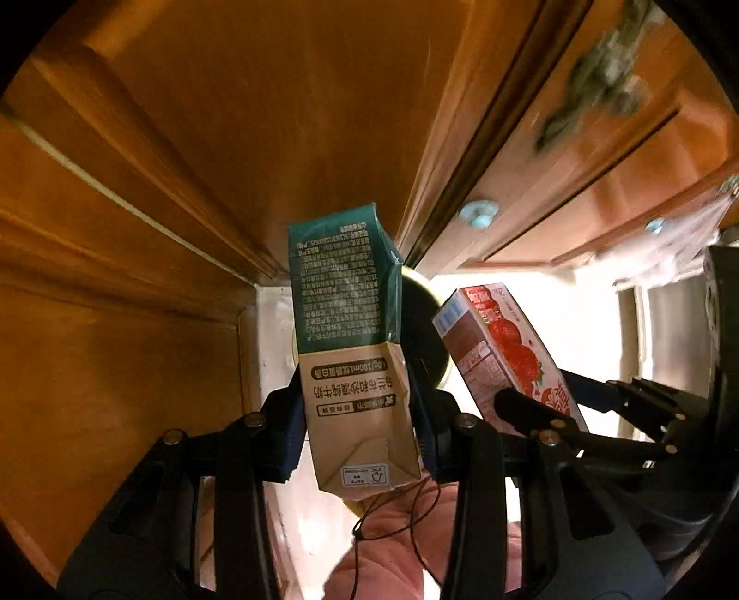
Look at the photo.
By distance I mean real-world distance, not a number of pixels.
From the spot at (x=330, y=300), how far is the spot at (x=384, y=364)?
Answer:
Approximately 3.0cm.
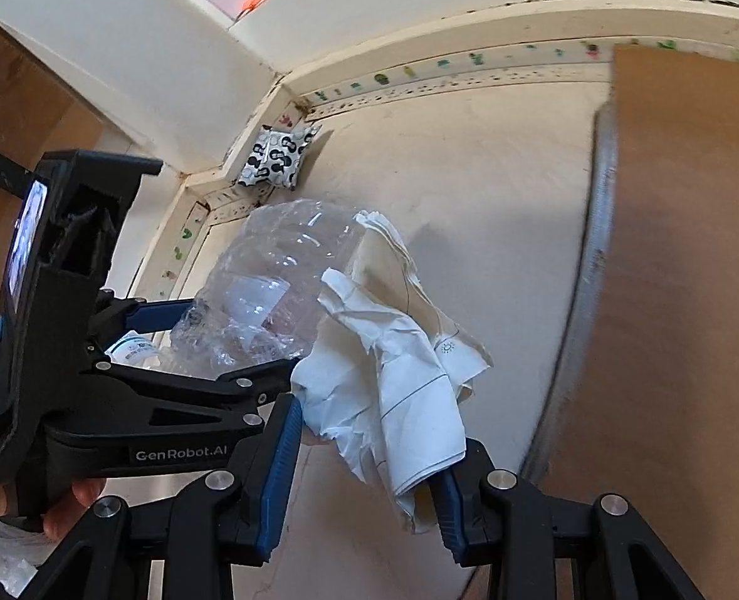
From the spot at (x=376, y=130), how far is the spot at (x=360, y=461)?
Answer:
Approximately 21.0cm.
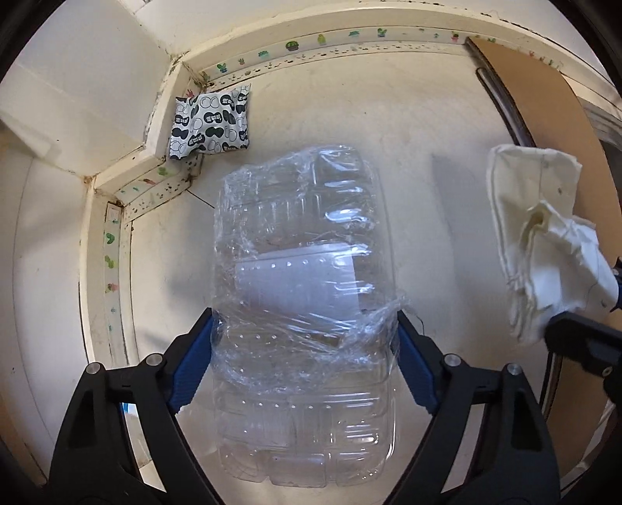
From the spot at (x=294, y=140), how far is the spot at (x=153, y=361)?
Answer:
Approximately 14.9cm.
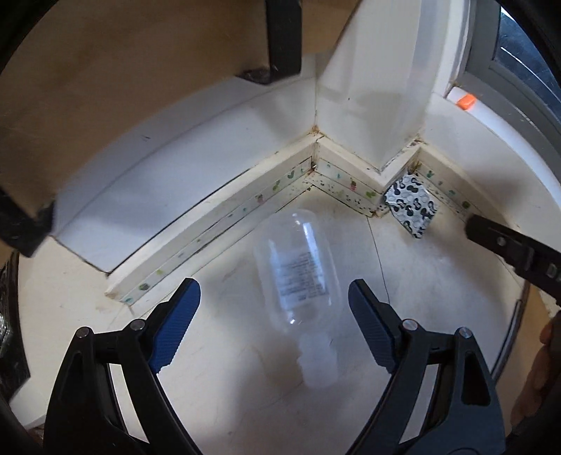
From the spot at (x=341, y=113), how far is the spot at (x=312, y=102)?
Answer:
Approximately 3.2cm.
